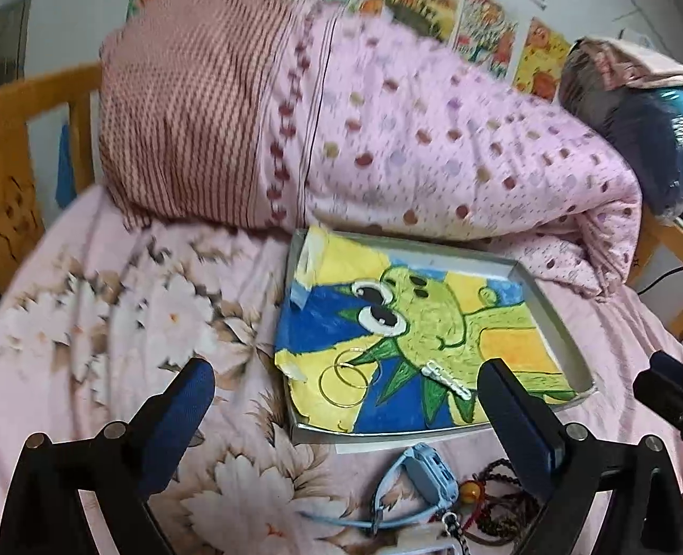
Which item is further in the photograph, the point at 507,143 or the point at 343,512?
the point at 507,143

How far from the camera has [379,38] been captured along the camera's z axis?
14.77 inches

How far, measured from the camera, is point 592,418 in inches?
10.99

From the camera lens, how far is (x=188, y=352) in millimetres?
262

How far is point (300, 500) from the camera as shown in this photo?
7.52 inches

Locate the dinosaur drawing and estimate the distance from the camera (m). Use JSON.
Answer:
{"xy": [447, 331], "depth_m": 0.356}

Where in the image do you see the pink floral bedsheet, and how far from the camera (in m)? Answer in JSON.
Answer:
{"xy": [128, 315], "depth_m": 0.259}

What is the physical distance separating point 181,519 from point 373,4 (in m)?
1.186

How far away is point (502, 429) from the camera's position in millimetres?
85

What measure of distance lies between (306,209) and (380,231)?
0.098 metres

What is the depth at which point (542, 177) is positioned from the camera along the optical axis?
0.361 metres

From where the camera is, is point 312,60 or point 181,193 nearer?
point 312,60

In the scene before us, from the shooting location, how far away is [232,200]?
14.43 inches

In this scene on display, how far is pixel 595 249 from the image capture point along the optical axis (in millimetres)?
461

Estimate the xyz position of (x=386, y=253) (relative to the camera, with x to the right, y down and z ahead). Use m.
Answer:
(0.059, -0.031, 0.421)

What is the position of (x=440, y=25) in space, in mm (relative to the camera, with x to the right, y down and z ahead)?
(334, -842, 812)

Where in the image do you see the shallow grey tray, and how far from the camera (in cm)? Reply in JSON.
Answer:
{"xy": [550, 313], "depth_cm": 38.1}

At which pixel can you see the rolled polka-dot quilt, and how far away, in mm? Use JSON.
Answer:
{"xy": [447, 146], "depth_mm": 354}

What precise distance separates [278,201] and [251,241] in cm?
7.4

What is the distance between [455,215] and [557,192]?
0.163 m

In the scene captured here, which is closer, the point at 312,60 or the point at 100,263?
the point at 100,263
